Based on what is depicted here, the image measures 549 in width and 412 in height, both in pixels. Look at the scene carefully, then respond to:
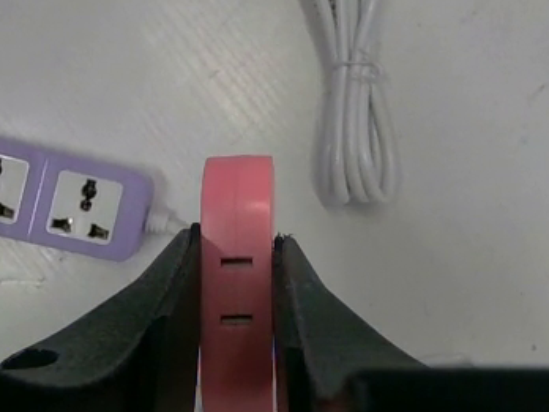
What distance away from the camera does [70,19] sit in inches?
13.58

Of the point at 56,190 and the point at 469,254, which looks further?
the point at 469,254

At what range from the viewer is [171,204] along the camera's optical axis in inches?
14.14

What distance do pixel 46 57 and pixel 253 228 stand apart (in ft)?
0.849

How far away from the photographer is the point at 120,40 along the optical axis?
1.147 ft

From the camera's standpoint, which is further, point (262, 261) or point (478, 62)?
point (478, 62)

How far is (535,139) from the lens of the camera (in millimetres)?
390

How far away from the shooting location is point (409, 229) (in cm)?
38.1

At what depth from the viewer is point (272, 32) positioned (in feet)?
1.186

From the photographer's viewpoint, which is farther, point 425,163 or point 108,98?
point 425,163

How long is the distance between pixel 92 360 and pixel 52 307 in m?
0.299

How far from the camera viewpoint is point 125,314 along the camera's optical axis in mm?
94

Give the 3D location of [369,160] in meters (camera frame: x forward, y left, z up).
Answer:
(0.334, -0.051, 0.025)

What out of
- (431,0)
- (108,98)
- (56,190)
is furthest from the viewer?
(431,0)

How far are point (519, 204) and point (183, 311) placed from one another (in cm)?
34.0

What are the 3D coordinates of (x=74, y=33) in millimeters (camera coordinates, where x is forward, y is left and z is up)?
(346, 114, 98)

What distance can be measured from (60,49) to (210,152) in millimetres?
103

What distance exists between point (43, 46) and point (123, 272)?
0.449 ft

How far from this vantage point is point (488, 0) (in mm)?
380

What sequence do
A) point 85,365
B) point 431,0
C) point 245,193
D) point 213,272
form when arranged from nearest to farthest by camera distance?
point 85,365 < point 213,272 < point 245,193 < point 431,0

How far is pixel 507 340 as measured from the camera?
39.5 cm

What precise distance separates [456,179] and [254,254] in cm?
27.7

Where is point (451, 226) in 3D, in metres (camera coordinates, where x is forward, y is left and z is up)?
(0.385, -0.110, -0.012)
